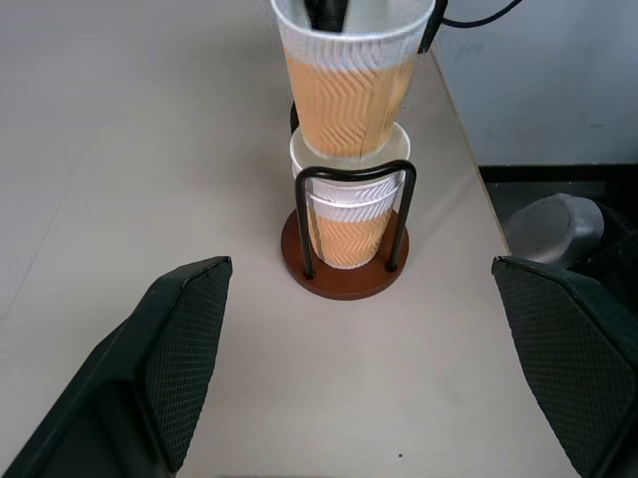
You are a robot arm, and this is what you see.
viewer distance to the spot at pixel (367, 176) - 20.5 centimeters
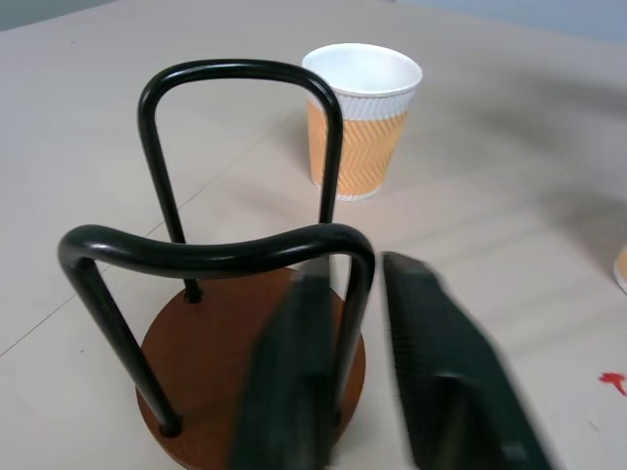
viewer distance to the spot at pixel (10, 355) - 18.7 centimeters
